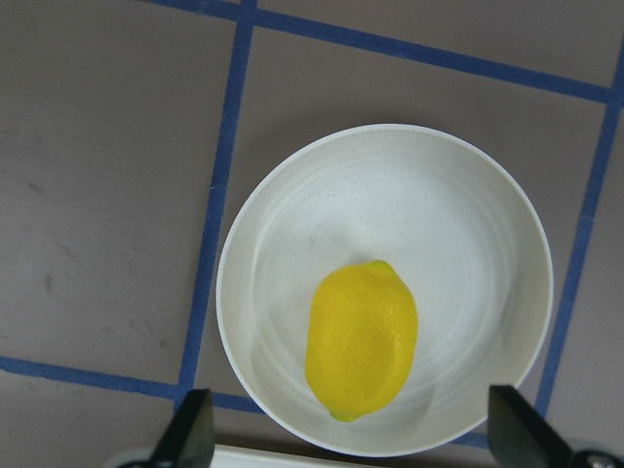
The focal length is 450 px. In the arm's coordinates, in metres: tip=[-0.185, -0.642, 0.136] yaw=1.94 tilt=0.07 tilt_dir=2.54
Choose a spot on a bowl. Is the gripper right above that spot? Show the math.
Bowl: at (410, 197)
Spot straight below the gripper: (327, 330)
Offset right in the picture ≈ 0.056 m
Offset up in the picture ≈ 0.070 m
Picture right, in the arm's axes = (cos(yaw), sin(yaw)) = (cos(1.94), sin(1.94)) = (-0.361, 0.933)
Picture up, in the arm's axes = (-sin(yaw), cos(yaw)) = (-0.933, -0.361)
Move = offset right * picture right + offset up * picture up = 0.056 * (-0.361, 0.933) + 0.070 * (-0.933, -0.361) = (-0.086, 0.027) m
Goal = tip + move = (-0.185, -0.642) + (-0.086, 0.027) = (-0.271, -0.615) m
Length of the move = sqrt((-0.086)^2 + 0.027^2) = 0.090 m
Lined up (within 0.02 m)? 0.090 >= 0.02, so no
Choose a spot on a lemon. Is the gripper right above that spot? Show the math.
Lemon: at (363, 331)
Spot straight below the gripper: (327, 330)
Offset right in the picture ≈ 0.018 m
Offset up in the picture ≈ 0.000 m
Picture right, in the arm's axes = (cos(yaw), sin(yaw)) = (cos(1.94), sin(1.94)) = (-0.361, 0.933)
Picture up, in the arm's axes = (-sin(yaw), cos(yaw)) = (-0.933, -0.361)
Move = offset right * picture right + offset up * picture up = 0.018 * (-0.361, 0.933) + 0.000 * (-0.933, -0.361) = (-0.006, 0.017) m
Goal = tip + move = (-0.185, -0.642) + (-0.006, 0.017) = (-0.191, -0.625) m
Length of the move = sqrt((-0.006)^2 + 0.017^2) = 0.018 m
Lined up (within 0.02 m)? 0.018 < 0.02, so yes
